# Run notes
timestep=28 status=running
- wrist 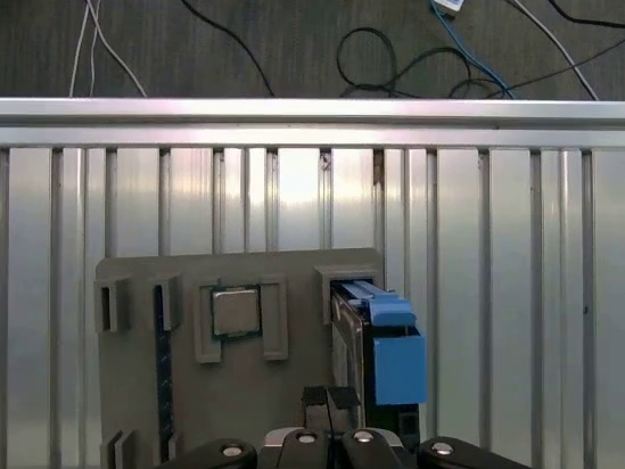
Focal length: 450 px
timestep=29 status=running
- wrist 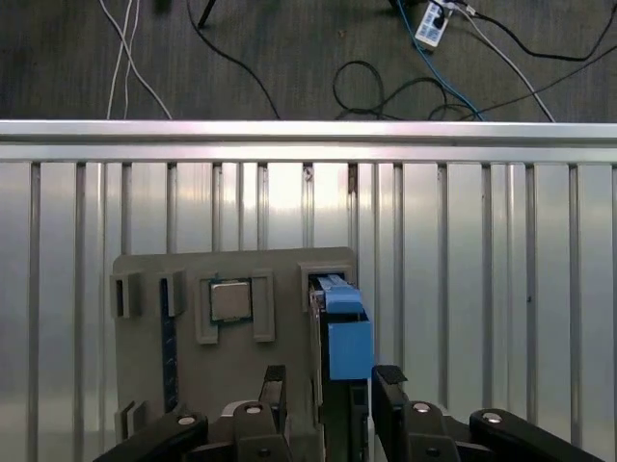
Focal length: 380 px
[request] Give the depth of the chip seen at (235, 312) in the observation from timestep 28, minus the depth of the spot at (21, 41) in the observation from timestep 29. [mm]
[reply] -871 millimetres.
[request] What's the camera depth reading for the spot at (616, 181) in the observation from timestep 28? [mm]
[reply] Approx. 351 millimetres.
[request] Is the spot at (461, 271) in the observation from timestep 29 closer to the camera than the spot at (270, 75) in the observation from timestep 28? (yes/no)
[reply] Yes.
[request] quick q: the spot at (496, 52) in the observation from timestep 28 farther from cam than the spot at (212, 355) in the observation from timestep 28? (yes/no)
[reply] Yes.
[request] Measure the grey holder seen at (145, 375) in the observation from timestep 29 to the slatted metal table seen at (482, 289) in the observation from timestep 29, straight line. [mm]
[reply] Approx. 304 millimetres.
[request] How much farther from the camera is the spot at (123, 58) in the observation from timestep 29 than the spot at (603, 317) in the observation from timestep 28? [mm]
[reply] 841 millimetres.
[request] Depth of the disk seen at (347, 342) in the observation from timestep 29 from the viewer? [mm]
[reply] Approx. 177 millimetres.
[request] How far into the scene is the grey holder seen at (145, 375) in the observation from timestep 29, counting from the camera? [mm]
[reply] Approx. 324 millimetres.
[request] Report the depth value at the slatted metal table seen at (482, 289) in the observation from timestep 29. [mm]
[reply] Approx. 341 millimetres.
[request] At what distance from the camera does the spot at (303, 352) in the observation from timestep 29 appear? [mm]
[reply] Approx. 326 millimetres.
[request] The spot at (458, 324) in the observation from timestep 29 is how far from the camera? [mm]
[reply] Approx. 340 millimetres.
